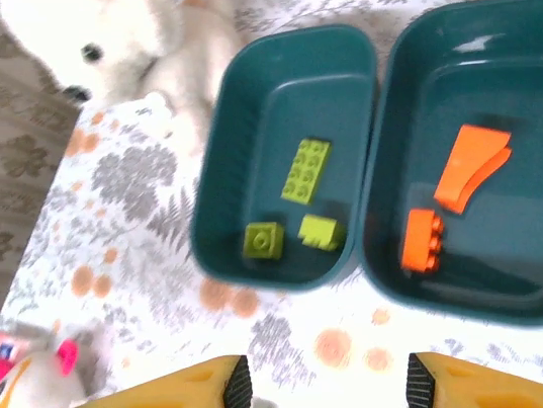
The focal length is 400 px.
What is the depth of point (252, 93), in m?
0.43
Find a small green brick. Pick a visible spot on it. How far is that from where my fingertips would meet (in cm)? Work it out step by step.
Where the fingertips would meet: pixel (329, 372), depth ≈ 9.3 cm
Small green brick: pixel (313, 151), depth ≈ 39.6 cm
Forward = object depth - fingertip depth = 39.6 - 9.3 = 30.3 cm
Right of the fingertips ≈ -1.2 cm
Down from the fingertips ≈ -10.6 cm
Distance = √(forward² + right² + down²) = √(30.3² + (-1.2)² + (-10.6)²) = 32.1 cm
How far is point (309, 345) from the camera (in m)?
0.36
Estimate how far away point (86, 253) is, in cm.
51.8
